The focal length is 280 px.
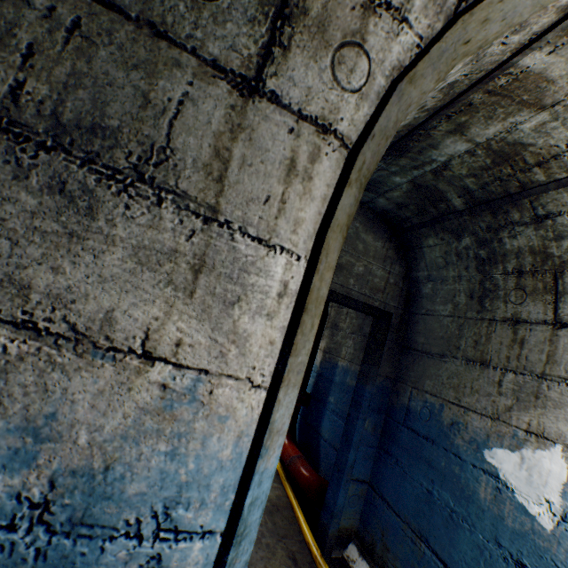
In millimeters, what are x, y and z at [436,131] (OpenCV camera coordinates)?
(842, -842, 1570)

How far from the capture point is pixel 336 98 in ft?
2.40

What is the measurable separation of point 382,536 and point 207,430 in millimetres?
2598

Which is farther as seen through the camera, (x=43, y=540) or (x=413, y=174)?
(x=413, y=174)

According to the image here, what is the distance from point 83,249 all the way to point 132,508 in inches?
20.9

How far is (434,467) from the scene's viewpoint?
2109 millimetres

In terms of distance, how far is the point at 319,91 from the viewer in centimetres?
72

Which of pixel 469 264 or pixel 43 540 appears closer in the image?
pixel 43 540

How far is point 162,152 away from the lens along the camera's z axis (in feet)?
2.03

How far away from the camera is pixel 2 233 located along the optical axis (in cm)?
52

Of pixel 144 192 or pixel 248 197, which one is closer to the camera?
pixel 144 192

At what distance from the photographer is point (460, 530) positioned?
5.98 feet

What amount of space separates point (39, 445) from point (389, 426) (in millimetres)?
2725

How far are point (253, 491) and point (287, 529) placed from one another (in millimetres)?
2654

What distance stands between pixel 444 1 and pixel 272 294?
0.88 m

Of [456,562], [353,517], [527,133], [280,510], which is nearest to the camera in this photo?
[527,133]

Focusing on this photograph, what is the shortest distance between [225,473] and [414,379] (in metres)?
2.34

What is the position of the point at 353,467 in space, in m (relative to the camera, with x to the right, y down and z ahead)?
(0.62, 1.64, 2.54)

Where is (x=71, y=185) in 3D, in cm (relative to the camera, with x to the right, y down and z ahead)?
(-42, -19, 56)

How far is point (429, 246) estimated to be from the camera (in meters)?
2.55

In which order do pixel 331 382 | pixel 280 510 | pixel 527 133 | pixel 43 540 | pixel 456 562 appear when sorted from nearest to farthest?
pixel 43 540, pixel 527 133, pixel 456 562, pixel 280 510, pixel 331 382

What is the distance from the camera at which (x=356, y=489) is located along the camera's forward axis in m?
2.58

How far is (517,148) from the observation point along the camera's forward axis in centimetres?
156
